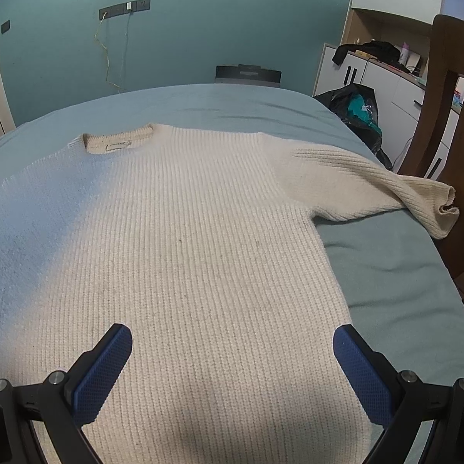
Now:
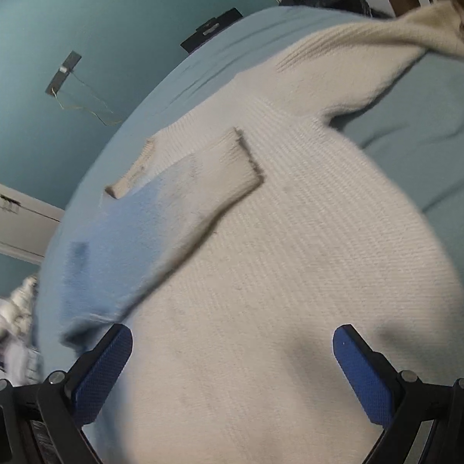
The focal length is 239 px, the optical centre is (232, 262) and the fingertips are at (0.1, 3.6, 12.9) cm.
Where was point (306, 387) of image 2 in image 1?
[224, 403]
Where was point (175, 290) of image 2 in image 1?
[115, 269]
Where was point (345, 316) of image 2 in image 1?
[273, 354]
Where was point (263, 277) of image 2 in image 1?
[213, 298]
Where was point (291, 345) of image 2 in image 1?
[221, 362]
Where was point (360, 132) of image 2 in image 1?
[327, 235]
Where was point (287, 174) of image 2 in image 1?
[263, 232]
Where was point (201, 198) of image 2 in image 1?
[179, 207]
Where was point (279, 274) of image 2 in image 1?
[227, 301]
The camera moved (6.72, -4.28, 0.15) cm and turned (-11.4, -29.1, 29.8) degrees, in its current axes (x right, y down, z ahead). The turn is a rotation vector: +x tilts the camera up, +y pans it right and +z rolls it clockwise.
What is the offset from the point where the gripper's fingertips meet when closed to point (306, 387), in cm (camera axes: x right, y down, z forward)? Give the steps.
Same point in image 1: (224, 403)
Lens distortion: noticeable, but triangulation still works here
Without the rotation = (224, 403) rotated by (11.4, 29.1, -29.8) degrees = (415, 317)
Disparity in x = 415 - 306 = 109 px
Pixels from centre = 415 - 232 = 183 px
Depth = (focal length · move right - pixels from centre · move ahead) / disparity = (239 · 6.72 - 183 · 0.15) / 109 = (1606.08 - 27.45) / 109 = 1578.63 / 109 = 14.5 cm
Right of the camera ≈ 5.2 cm
Down from the camera ≈ 8.8 cm
From the fingertips = (right, down, depth) - fingertips = (5.2, 8.8, 14.5) - (0.1, 3.6, 12.9) = (5.1, 5.2, 1.6) cm
Between the fingers? no
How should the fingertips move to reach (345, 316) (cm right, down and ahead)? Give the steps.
Same point in image 1: (273, 354)
Lens distortion: noticeable, but triangulation still works here
Without the rotation = (273, 354) rotated by (11.4, 29.1, -29.8) degrees = (456, 247)
Disparity in x = 456 - 345 = 111 px
Pixels from centre = 456 - 232 = 224 px
Depth = (focal length · move right - pixels from centre · move ahead) / disparity = (239 · 6.72 - 224 · 0.15) / 111 = (1606.08 - 33.6) / 111 = 1572.48 / 111 = 14.2 cm
Right of the camera ≈ 7.4 cm
Down from the camera ≈ 3.6 cm
From the fingertips = (right, down, depth) - fingertips = (7.4, 3.6, 14.2) - (0.1, 3.6, 12.9) = (7.3, 0.0, 1.3) cm
Between the fingers? no
